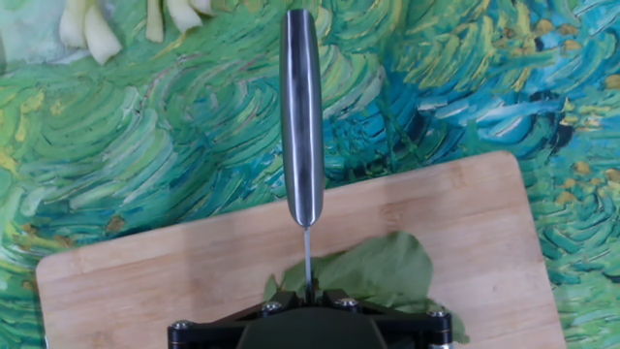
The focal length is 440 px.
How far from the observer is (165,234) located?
229 mm

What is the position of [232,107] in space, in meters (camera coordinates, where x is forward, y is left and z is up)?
(0.252, 0.020, 0.026)

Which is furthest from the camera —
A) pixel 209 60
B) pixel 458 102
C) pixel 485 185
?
pixel 209 60

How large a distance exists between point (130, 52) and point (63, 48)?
0.172ft

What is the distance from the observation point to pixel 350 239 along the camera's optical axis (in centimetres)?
21.1

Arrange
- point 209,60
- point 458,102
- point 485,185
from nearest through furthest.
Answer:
point 485,185 < point 458,102 < point 209,60

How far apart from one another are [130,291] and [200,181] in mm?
80

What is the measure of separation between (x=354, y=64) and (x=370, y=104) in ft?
0.097

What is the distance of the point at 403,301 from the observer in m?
0.194

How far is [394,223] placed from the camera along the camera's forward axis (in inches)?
8.17

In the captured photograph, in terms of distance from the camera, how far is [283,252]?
217mm

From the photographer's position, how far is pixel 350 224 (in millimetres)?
212

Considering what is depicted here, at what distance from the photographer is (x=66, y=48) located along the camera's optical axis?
0.935 ft

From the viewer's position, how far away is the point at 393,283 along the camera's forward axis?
0.641 feet

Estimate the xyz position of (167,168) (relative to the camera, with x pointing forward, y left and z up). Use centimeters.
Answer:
(25.0, 6.5, -1.7)

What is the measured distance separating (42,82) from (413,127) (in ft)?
0.877

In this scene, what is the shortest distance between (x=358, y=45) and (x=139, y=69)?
15.8 centimetres

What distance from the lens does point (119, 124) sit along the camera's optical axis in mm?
264

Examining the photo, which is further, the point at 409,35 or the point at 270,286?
the point at 409,35

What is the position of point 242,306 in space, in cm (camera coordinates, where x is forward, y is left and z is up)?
(21.4, 1.1, -10.0)

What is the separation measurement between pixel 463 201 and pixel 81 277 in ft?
0.781

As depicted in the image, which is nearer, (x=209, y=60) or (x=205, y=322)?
(x=205, y=322)

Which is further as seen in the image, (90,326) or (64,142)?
(64,142)
